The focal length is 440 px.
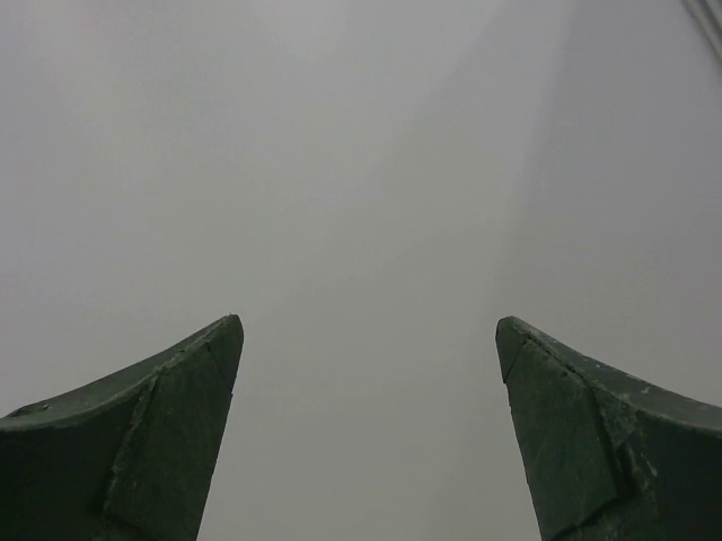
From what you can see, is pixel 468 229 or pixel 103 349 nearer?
pixel 103 349

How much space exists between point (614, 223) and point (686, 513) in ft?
1.734

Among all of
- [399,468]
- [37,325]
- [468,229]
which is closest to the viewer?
[37,325]

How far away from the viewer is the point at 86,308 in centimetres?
36.9

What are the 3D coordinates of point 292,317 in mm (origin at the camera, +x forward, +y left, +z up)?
(413, 69, -43)

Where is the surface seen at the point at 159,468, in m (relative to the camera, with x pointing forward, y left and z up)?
(0.093, 0.044, -0.042)

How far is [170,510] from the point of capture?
3.88 inches

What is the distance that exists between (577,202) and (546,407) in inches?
18.37

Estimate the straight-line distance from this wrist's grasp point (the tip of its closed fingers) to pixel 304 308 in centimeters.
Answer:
27.5

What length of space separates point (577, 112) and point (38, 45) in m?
0.577

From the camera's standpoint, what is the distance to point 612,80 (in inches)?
21.97

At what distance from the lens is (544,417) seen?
11.0 cm

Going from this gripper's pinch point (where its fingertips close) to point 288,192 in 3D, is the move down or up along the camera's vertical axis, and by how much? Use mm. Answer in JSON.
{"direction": "up", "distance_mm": 97}

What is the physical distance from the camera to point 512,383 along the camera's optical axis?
0.438 ft

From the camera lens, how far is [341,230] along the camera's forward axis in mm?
439

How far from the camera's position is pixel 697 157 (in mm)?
570

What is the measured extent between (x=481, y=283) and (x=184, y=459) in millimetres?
398

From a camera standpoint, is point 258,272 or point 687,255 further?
point 687,255

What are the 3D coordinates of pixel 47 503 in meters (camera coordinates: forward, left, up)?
(0.064, 0.046, -0.034)

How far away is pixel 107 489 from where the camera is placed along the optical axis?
7.5 cm

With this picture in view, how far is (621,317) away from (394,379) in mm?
279

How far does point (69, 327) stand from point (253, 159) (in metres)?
0.218

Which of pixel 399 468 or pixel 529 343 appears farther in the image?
pixel 399 468

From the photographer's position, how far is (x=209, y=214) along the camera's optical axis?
40.9 centimetres

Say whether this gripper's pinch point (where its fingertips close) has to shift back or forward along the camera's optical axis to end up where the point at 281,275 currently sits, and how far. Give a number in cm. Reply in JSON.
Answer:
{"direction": "forward", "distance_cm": 26.7}

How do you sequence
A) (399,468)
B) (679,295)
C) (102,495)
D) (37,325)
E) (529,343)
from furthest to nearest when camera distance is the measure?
(679,295)
(399,468)
(37,325)
(529,343)
(102,495)

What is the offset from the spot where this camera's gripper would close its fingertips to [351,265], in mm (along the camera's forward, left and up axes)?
(286, 16, 25)
